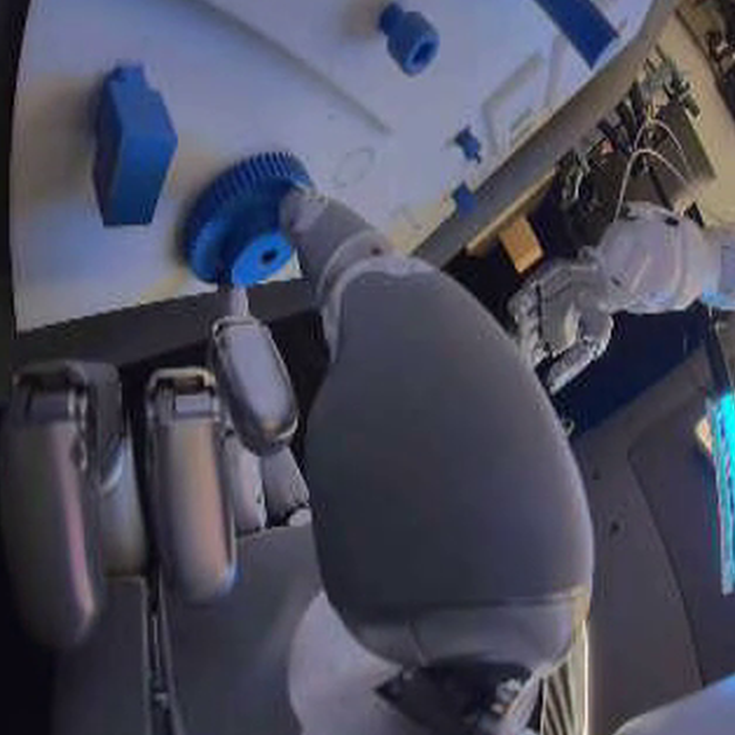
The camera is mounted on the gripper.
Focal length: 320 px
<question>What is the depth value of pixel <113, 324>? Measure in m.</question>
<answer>0.136 meters</answer>
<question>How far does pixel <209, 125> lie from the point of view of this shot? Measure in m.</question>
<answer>0.078 meters</answer>
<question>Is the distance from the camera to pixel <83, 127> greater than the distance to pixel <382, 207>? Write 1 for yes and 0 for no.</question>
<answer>0</answer>
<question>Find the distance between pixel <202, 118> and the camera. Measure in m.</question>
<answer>0.074 meters</answer>
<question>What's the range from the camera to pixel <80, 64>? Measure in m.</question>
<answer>0.038 meters</answer>
